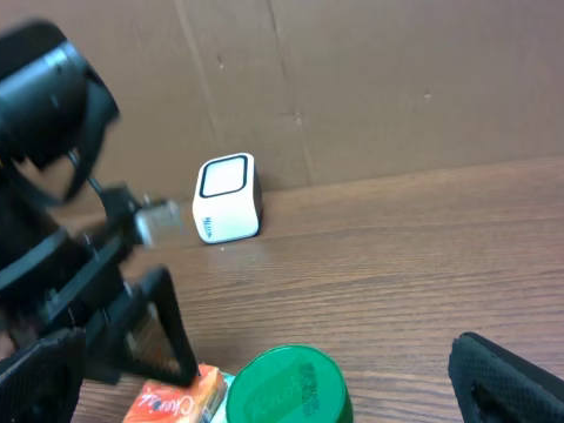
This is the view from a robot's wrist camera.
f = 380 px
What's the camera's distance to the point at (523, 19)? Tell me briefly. I'd estimate 18.5 inches.
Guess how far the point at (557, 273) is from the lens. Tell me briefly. It's roughly 13.4 inches from the lens.
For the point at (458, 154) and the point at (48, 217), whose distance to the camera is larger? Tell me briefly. The point at (458, 154) is more distant.
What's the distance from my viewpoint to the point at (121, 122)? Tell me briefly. Roughly 27.3 inches from the viewpoint.
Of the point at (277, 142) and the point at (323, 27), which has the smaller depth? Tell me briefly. Closer: the point at (323, 27)
